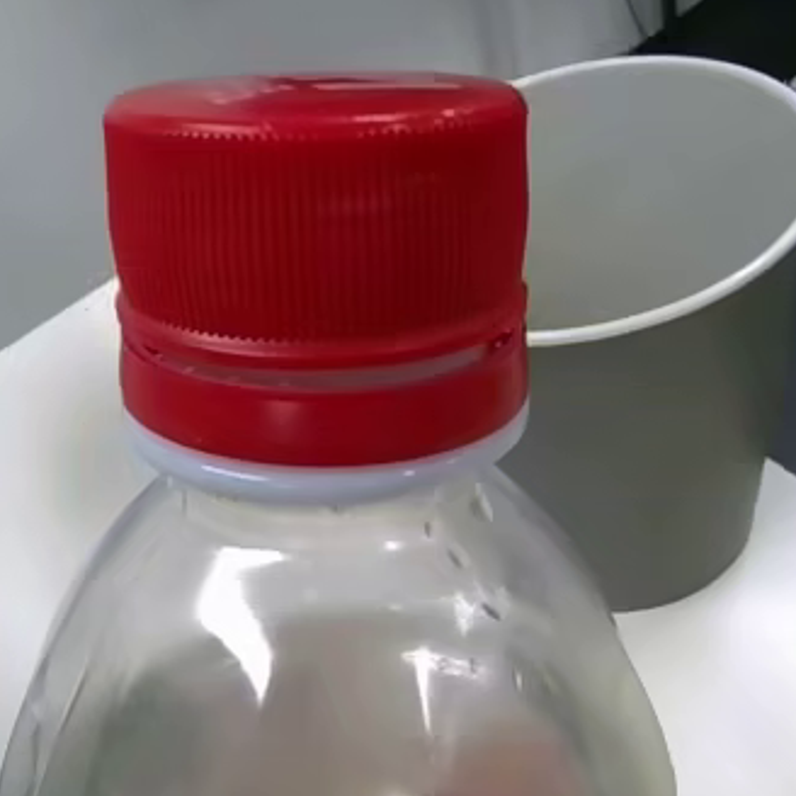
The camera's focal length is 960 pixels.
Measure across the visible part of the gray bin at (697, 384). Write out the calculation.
Actual size ≈ 28.0 cm
Edge pixels: (666, 604), (677, 60)
Apparent size = √((677 - 666)² + (604 - 60)²) = 544 px
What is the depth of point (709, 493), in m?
0.465
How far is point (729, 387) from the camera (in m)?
0.404
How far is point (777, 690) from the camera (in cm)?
48.6
